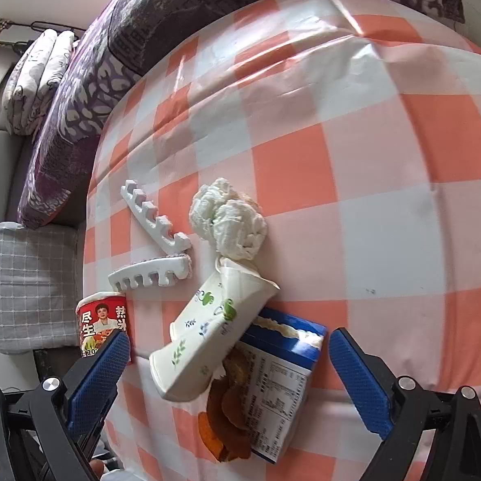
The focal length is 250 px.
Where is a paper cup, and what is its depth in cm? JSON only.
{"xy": [100, 312], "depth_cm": 25.5}
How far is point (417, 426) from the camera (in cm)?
4.5
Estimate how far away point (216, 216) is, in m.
0.15
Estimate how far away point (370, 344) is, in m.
0.12
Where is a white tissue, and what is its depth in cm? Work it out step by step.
Location: (238, 225)
Endpoints: (213, 218), (261, 242)
Span in pixels = sqrt((261 - 213)^2 + (242 - 218)^2) = 54 px
True span ≈ 3.2 cm
Distance = focal length * true span / span in pixels = 250 * 3.2 / 54 = 14.8 cm
